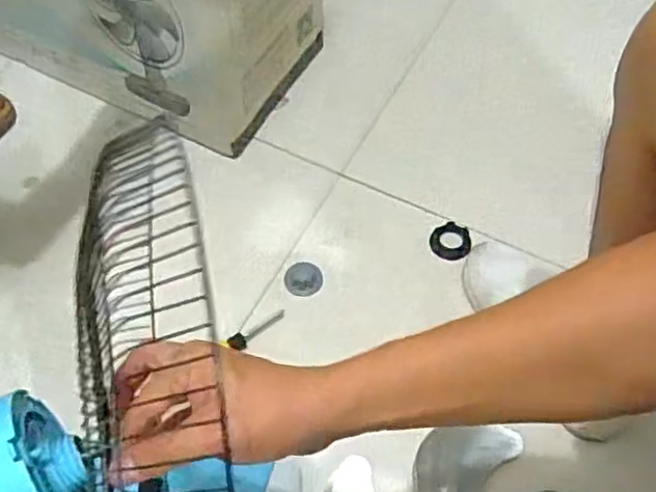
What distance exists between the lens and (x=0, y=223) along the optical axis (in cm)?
103.0

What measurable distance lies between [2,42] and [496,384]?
1068 mm

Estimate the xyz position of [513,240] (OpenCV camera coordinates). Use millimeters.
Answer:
(262, -4, 964)

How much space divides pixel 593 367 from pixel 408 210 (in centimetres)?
63.9

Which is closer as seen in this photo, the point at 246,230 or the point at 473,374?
the point at 473,374

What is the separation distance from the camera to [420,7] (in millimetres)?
1218

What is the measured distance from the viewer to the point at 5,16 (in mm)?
1067

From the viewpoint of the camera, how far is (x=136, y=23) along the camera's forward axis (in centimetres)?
90.4

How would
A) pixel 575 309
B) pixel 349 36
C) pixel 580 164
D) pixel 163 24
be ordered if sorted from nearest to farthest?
pixel 575 309, pixel 163 24, pixel 580 164, pixel 349 36

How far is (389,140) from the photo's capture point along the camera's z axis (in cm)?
105.1

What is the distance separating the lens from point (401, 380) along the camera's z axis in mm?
375

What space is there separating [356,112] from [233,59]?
0.245m

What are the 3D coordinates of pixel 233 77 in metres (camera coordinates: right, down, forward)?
(-0.133, -0.230, 0.962)

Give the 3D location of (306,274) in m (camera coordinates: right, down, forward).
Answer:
(-0.030, 0.043, 0.931)

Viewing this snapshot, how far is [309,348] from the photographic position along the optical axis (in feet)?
2.833

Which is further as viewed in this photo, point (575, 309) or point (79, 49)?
point (79, 49)

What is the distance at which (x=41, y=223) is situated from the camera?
1.028 meters

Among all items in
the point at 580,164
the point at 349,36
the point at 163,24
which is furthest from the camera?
the point at 349,36

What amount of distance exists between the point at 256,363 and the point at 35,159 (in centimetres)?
79.3

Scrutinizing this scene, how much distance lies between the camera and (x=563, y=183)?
1007mm

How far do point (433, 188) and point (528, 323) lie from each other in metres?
0.648

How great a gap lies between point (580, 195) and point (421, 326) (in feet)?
1.033

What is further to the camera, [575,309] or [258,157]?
[258,157]
